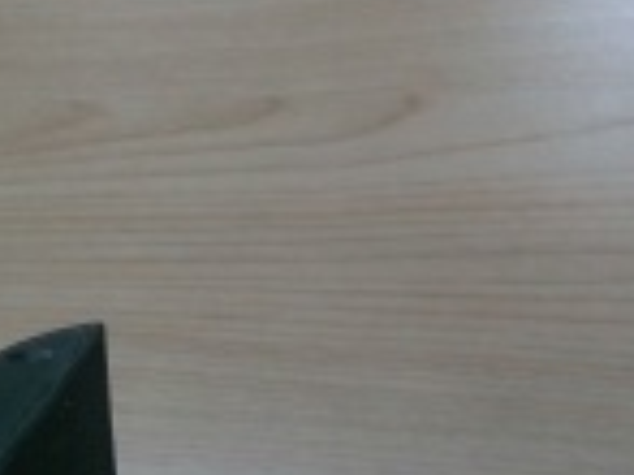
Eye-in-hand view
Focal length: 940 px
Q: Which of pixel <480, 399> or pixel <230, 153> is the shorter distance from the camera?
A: pixel <480, 399>
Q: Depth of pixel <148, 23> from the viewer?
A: 25.8 centimetres
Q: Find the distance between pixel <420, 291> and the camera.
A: 18.5 centimetres
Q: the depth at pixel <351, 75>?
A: 23.0 centimetres
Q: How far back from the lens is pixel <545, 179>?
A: 19.8 centimetres
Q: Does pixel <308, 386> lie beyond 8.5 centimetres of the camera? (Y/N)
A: Y
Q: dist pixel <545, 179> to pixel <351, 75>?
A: 5.7 centimetres
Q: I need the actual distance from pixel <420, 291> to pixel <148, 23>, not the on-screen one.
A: 11.8 centimetres
